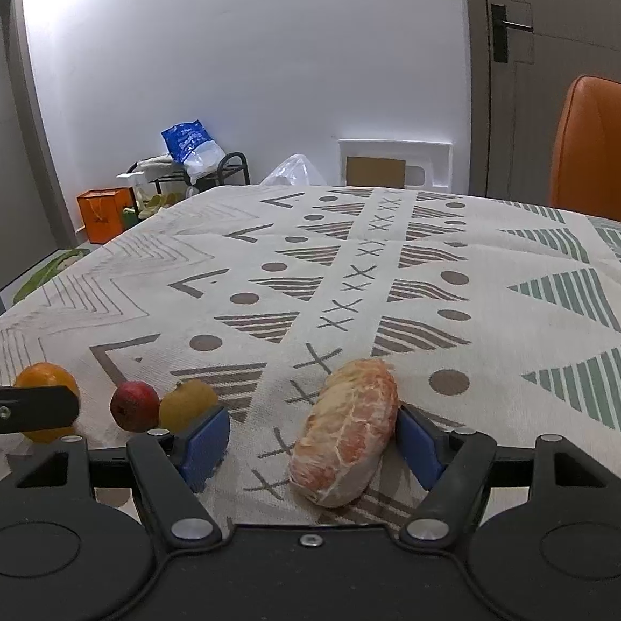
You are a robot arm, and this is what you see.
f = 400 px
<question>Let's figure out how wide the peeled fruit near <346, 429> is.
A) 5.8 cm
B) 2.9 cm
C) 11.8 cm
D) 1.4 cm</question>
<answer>B</answer>
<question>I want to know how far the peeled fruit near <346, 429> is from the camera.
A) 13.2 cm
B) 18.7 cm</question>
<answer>A</answer>
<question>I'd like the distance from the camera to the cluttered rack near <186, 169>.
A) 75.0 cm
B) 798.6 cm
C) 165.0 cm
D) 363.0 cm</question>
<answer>C</answer>
